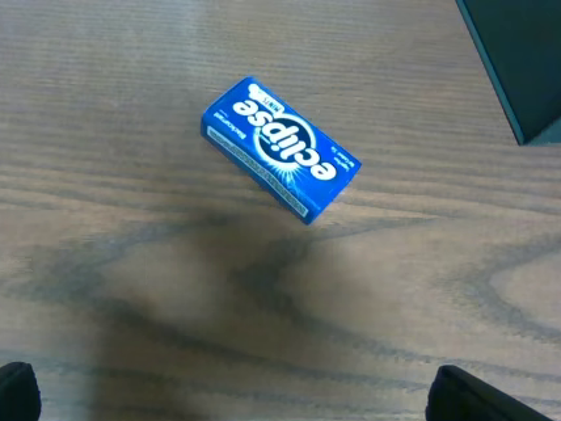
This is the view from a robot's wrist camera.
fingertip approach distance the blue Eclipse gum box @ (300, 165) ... 13.0 cm
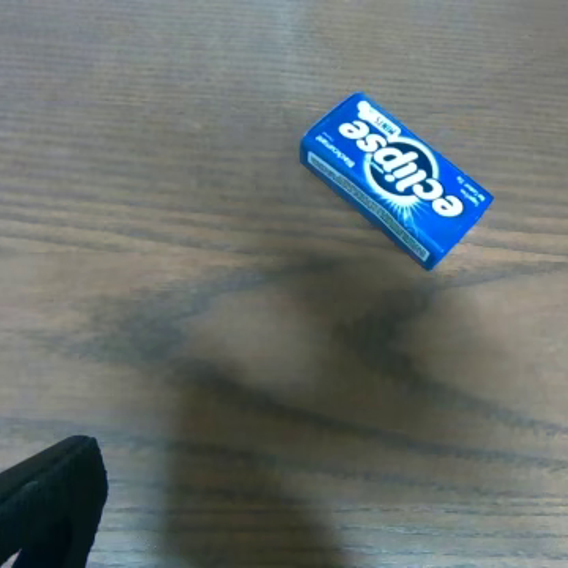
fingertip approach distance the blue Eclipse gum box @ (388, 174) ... 13.7 cm
